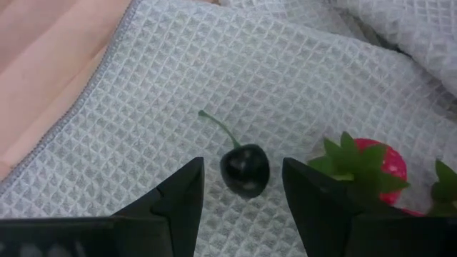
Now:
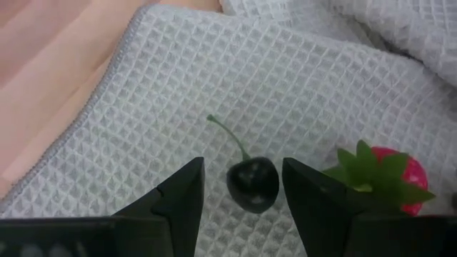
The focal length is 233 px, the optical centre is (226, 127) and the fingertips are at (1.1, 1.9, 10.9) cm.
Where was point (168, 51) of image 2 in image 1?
[163, 40]
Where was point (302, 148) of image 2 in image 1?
[290, 139]
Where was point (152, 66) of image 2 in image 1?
[147, 54]
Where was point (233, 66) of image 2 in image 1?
[226, 56]
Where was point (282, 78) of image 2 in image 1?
[273, 69]
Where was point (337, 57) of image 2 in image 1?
[328, 50]
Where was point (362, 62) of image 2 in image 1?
[352, 55]
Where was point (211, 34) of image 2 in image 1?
[205, 25]
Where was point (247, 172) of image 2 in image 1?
[239, 160]
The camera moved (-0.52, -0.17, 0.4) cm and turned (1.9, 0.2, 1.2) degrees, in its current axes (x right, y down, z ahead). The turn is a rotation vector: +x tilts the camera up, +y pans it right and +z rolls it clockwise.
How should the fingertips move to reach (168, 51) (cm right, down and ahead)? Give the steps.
In image 1: (163, 40)
Lens distortion: small
Without the rotation = (163, 40) rotated by (-1.9, -0.2, -1.2) degrees = (161, 50)
Disparity in x = 161 - 168 = -7 px, too small to triangulate
Estimated depth ≈ 13.6 cm
Right of the camera = (x - centre x) × depth / focal length = (168 - 226) × 13.6 / 233 = -3.4 cm
Down from the camera = (y - centre y) × depth / focal length = (51 - 127) × 13.6 / 233 = -4.4 cm
Offset = (right, down, depth) - fingertips = (-3.4, -4.4, 13.6) - (1.1, 1.9, 10.9) = (-4.5, -6.3, 2.7) cm
Between the fingers? no
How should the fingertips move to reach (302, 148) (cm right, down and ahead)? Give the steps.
In image 1: (290, 139)
Lens distortion: small
Without the rotation = (290, 139) rotated by (-1.9, -0.2, -1.2) degrees = (290, 145)
Disparity in x = 290 - 302 = -12 px
Pixels from centre = 290 - 226 = 64 px
Depth = (focal length × move right - pixels from centre × move ahead) / disparity = (233 × (-0.52) - 64 × 0.4) / (-12) = (-121.16 - 25.6) / (-12) = -146.76 / (-12) = 12.2 cm
Right of the camera = (x - centre x) × depth / focal length = (302 - 226) × 12.2 / 233 = 4.0 cm
Down from the camera = (y - centre y) × depth / focal length = (148 - 127) × 12.2 / 233 = 1.1 cm
Offset = (right, down, depth) - fingertips = (4.0, 1.1, 12.2) - (1.1, 1.9, 10.9) = (2.9, -0.8, 1.3) cm
Between the fingers? maybe
